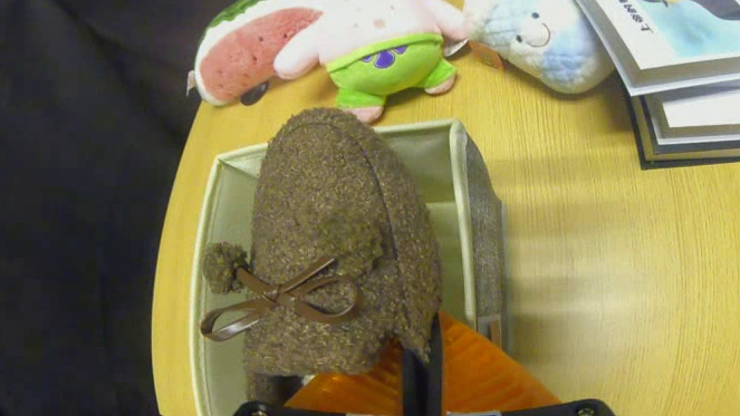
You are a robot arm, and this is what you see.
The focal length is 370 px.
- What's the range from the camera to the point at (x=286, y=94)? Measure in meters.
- 0.524 m
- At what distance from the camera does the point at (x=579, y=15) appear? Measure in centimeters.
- 24.5 cm
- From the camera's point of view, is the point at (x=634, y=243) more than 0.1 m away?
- yes
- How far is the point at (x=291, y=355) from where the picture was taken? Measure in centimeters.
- 11.2 cm
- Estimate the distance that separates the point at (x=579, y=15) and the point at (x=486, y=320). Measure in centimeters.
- 30.3 cm
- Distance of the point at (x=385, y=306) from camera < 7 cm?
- no
